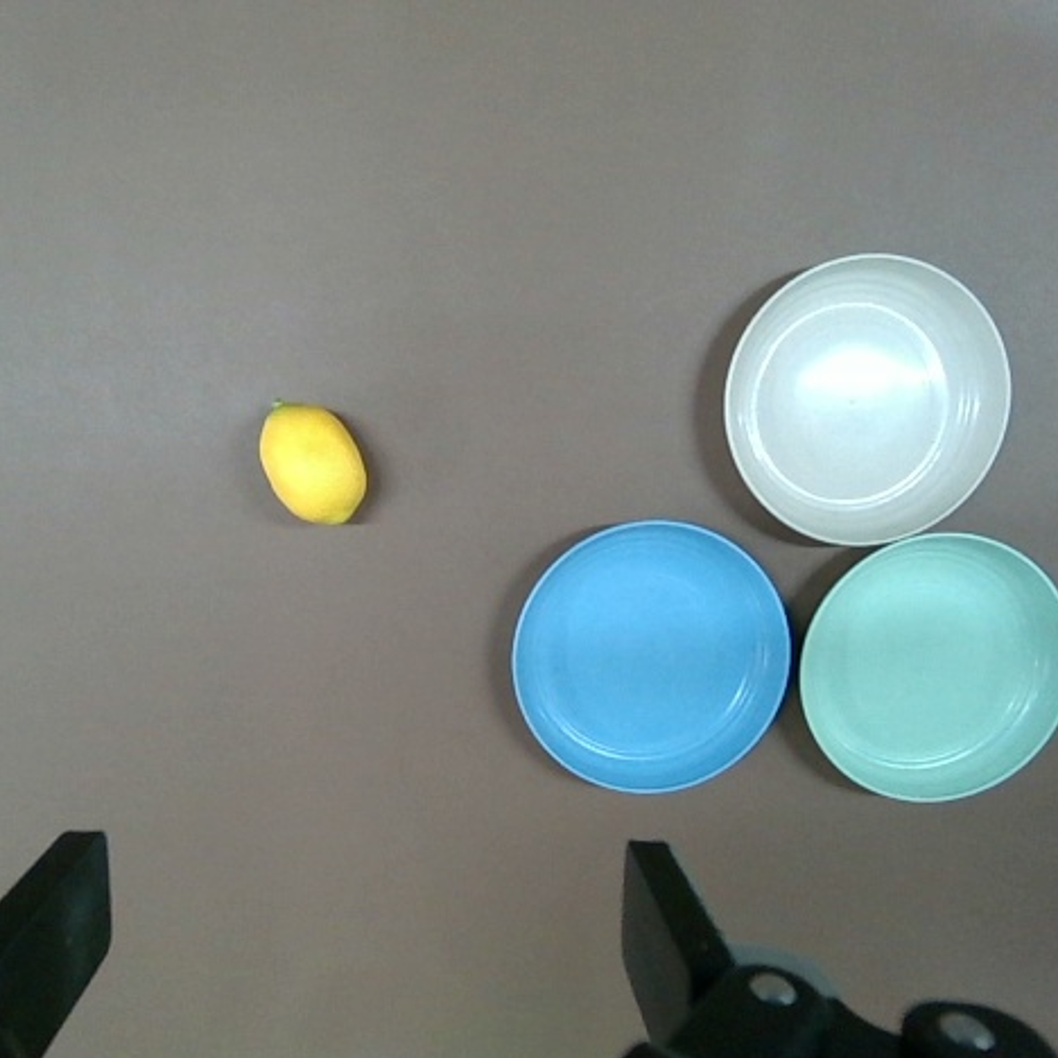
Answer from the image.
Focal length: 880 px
(1) How wide is the blue plate located at <652, 656>, so I know how far to open the claw? Give it in m.
Solution: About 0.200 m.
(2) Find the distance between the cream-beige plate located at <871, 396> and the camera. Give it in m.
Solution: About 0.614 m.
(3) Please compute the straight-line distance between the blue plate located at <652, 656> and the small oval bright yellow lemon located at <310, 464>. Give it in m.
Solution: About 0.284 m.
(4) will need to grip the small oval bright yellow lemon, how wide is it
Give it in m.
Solution: About 0.071 m.
(5) Give the depth of the pale mint green plate located at <937, 668> relative to the camera. Give it in m.
Solution: About 0.641 m.
(6) Kindly provide the distance between the cream-beige plate located at <871, 396> and the pale mint green plate located at <937, 668>. Give it in m.
Solution: About 0.207 m.
(7) How far into the scene is the small oval bright yellow lemon, counting from the camera? Give it in m.
Solution: About 0.569 m.
